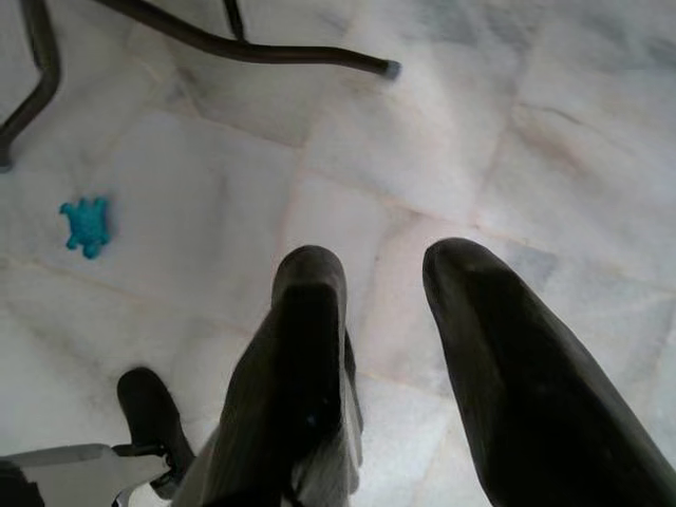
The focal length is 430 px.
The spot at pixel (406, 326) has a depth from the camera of 63.7 centimeters.
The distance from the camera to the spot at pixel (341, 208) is 64.8 centimeters.
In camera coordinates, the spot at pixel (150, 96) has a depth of 67.1 centimeters.
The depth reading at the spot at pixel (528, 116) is 64.7 centimeters.
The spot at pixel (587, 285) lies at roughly 63.4 centimeters from the camera.
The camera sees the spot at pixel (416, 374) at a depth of 63.2 centimeters.
